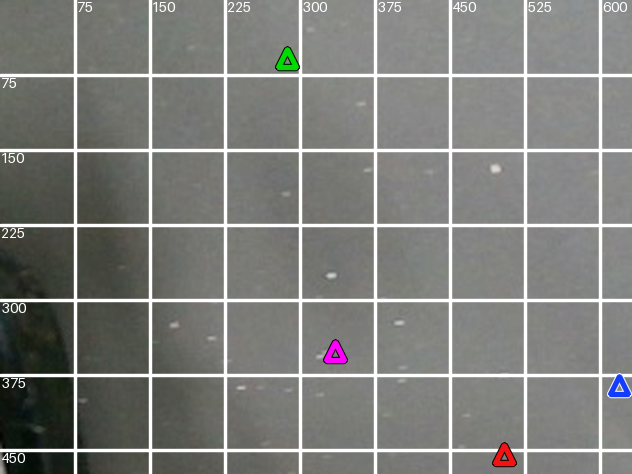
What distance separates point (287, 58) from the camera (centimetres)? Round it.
28 cm

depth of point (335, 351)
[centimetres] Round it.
28 cm

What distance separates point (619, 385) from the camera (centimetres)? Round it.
26 cm

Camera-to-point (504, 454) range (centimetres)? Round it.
27 cm

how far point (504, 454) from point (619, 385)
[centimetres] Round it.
4 cm

